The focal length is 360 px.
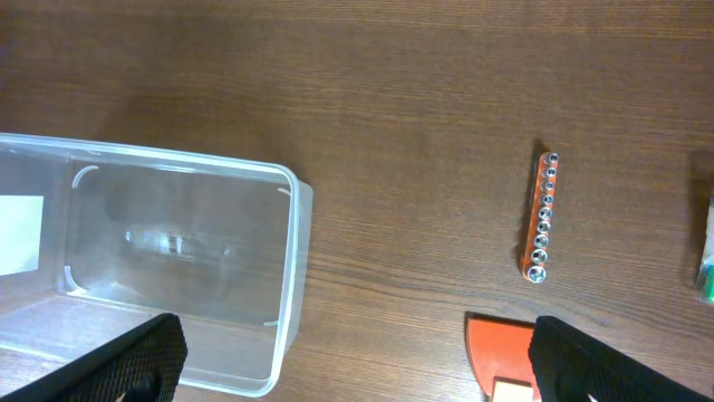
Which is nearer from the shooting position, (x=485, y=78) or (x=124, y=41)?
(x=485, y=78)

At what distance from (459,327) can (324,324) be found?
0.450 ft

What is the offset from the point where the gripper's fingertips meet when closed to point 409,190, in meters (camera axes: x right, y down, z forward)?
(0.057, -0.044, 0.271)

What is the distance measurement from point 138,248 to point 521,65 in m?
0.449

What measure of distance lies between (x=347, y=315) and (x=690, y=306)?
0.321 meters

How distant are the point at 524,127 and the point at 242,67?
0.980ft

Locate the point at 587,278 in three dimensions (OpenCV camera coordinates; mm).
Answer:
(224, 76, 344)

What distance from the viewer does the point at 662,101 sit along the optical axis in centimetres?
33.6

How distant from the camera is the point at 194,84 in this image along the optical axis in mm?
397

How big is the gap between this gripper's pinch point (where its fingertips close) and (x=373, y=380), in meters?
0.315

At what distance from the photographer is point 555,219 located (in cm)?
34.8

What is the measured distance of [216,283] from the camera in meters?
0.392

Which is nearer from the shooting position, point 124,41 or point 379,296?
point 379,296

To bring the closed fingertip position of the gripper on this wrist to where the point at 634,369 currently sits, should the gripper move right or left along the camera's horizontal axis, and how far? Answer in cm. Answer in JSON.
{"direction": "right", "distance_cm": 5.1}

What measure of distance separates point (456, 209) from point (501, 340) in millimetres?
133

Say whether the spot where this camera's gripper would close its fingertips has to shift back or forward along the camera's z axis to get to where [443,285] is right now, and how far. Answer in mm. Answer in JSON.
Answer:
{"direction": "forward", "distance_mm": 267}

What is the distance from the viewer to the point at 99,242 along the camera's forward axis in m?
0.410

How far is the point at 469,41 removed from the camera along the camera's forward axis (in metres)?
0.359

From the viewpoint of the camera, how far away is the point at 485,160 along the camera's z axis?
35.6 centimetres

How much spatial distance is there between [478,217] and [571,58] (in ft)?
0.581

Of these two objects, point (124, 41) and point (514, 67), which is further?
point (124, 41)

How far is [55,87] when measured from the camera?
1.372ft

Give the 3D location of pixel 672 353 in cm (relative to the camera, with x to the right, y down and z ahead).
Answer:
(29.7, 14.3, 33.5)

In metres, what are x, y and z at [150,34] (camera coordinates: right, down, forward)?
(-0.229, -0.186, 0.404)

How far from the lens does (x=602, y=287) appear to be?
34.2 centimetres
